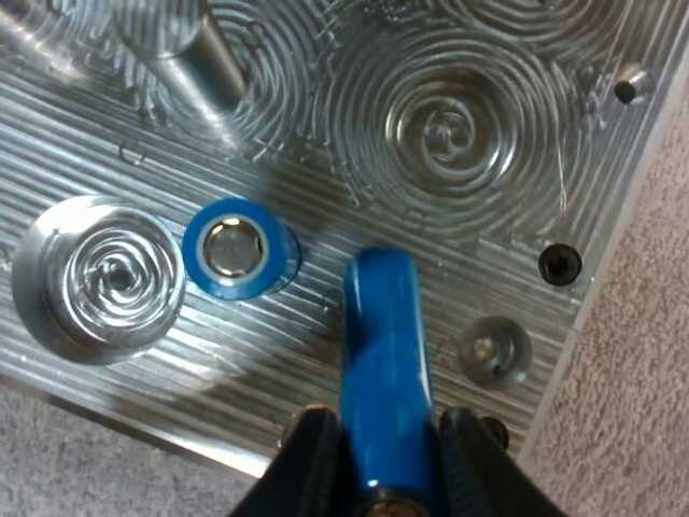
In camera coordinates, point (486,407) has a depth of 6.3 inches.
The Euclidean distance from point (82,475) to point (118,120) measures 4.8 inches.
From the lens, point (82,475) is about 8.4 inches away.
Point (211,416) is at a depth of 6.3 inches.
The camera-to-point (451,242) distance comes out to 6.3 inches.
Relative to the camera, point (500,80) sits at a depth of 6.3 inches.
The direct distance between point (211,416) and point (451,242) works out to 2.8 inches.
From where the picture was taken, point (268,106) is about 6.2 inches away.
